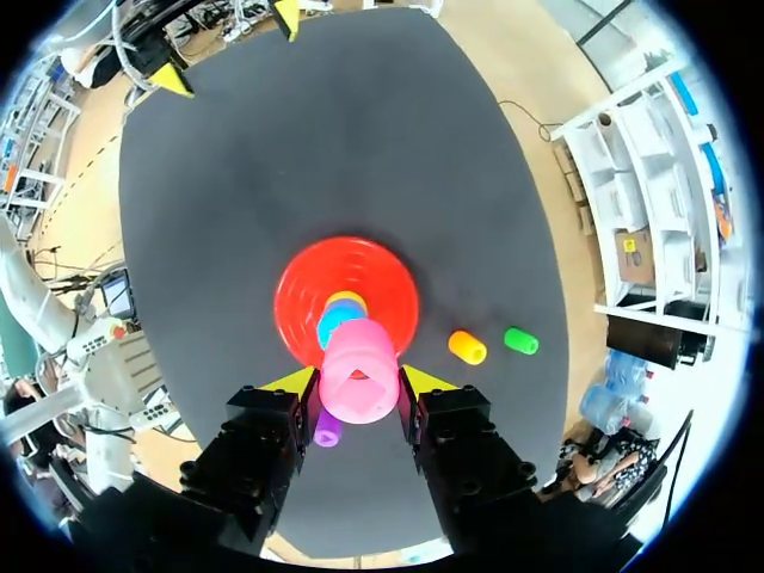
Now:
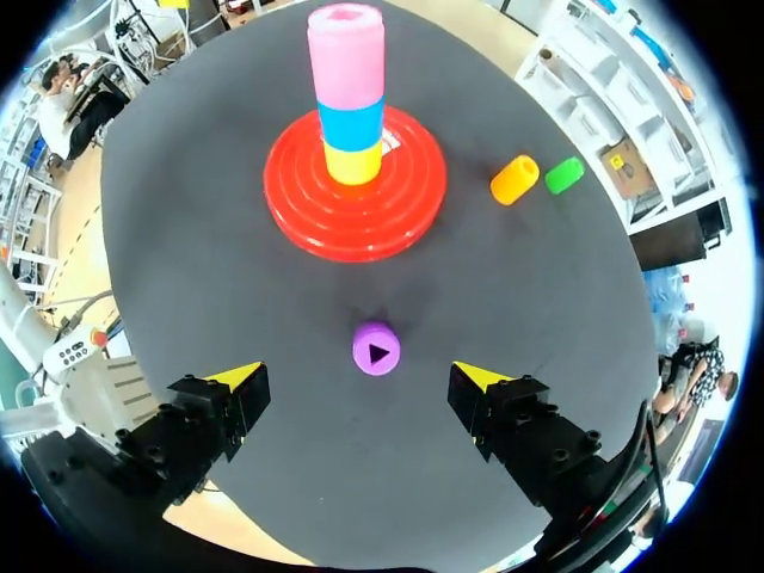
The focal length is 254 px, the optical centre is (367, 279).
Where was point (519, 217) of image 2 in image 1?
[462, 363]
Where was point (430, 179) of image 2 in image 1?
[399, 338]
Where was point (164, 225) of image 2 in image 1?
[188, 286]
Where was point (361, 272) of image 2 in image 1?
hidden
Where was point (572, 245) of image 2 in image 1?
[498, 384]
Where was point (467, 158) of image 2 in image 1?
[443, 310]
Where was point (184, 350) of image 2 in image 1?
[205, 382]
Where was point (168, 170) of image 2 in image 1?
[190, 229]
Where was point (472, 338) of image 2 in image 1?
[392, 426]
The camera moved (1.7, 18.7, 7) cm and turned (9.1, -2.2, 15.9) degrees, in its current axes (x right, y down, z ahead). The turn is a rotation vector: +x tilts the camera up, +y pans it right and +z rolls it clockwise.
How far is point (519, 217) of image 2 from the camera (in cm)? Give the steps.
Match in image 1: (462, 363)
Lens distortion: too large to triangulate
Depth ≈ 22.5 cm
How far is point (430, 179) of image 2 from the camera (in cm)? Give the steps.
Match in image 1: (399, 338)
Lens distortion: too large to triangulate
Depth ≈ 20.4 cm
